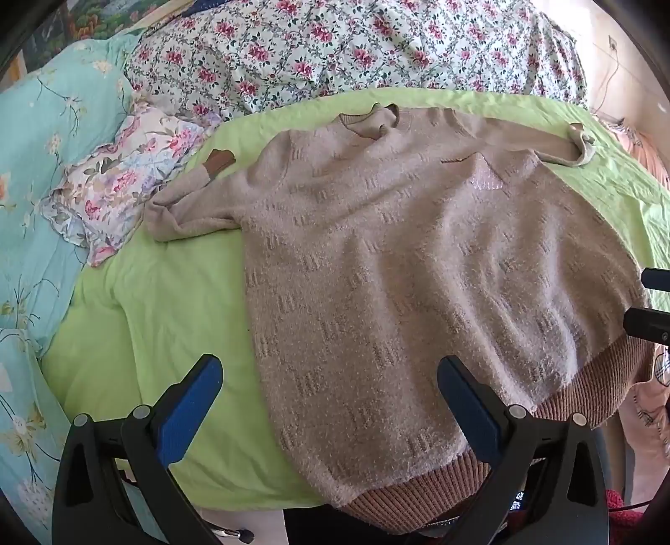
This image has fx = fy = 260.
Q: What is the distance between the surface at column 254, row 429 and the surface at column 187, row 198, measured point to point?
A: 39.6 centimetres
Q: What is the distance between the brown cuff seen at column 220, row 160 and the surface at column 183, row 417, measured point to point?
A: 50.5 centimetres
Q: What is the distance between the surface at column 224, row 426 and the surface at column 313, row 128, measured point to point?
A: 52.7 centimetres
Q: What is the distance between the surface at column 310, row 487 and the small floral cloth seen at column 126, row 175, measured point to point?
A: 65.4 centimetres
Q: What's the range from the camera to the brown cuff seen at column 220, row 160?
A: 44.5 centimetres
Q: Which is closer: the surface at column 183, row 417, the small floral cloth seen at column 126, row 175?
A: the surface at column 183, row 417
